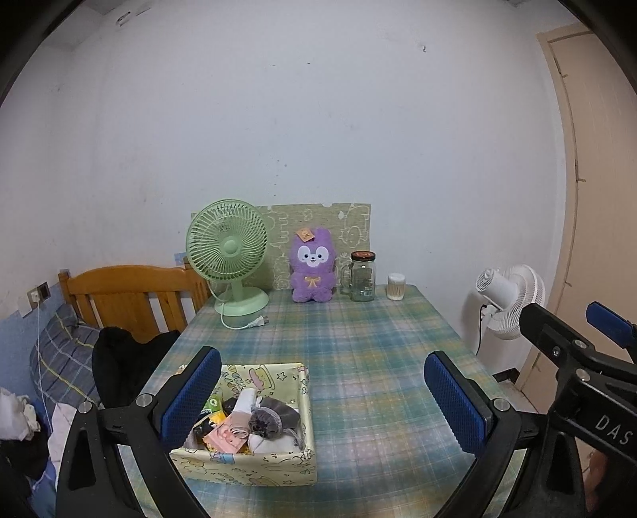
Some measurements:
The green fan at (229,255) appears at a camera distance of 56.2 cm.
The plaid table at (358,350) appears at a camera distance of 51.4 cm.
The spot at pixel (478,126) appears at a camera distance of 64.3 cm.
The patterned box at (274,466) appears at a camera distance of 19.6 cm.
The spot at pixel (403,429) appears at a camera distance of 31.2 cm.
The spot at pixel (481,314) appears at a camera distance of 74.6 cm.
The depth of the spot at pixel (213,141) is 64.0 cm.
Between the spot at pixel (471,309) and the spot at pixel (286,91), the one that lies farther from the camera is the spot at pixel (471,309).
